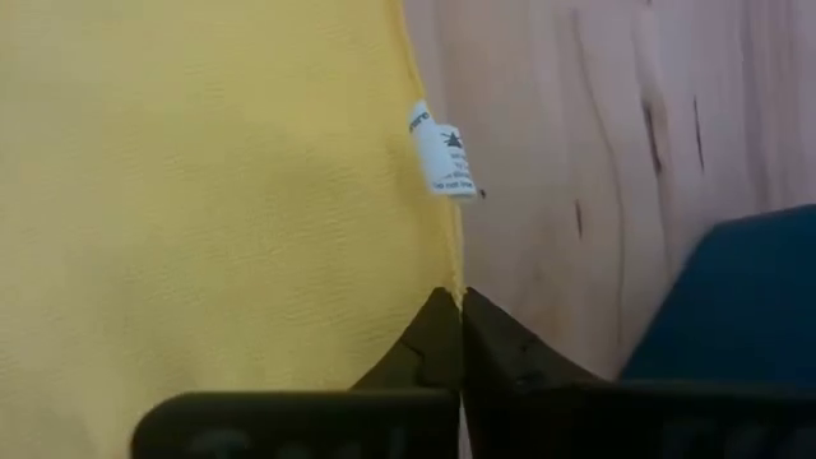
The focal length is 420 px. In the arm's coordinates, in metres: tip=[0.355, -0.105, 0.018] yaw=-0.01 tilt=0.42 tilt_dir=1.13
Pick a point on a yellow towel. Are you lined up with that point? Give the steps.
Yellow towel: pixel (227, 231)
Spot straight below the gripper: (424, 288)
Offset right in the image ≈ -0.061 m
Offset up in the image ≈ 0.018 m
Image right, in the arm's axes = (cos(yaw), sin(yaw)) = (cos(-0.01), sin(-0.01)) = (1.000, -0.010)
Image up, in the arm's axes = (-sin(yaw), cos(yaw)) = (0.010, 1.000)
Move = offset right · image right + offset up · image up = -0.061 · (1.000, -0.010) + 0.018 · (0.010, 1.000) = (-0.061, 0.019) m
New position = tip + move = (0.355, -0.105) + (-0.061, 0.019) = (0.294, -0.086) m
Length of the move = √((-0.061)² + 0.019²) = 0.064 m
Lined up (within 0.02 m)? 0.064 ≥ 0.02, so no
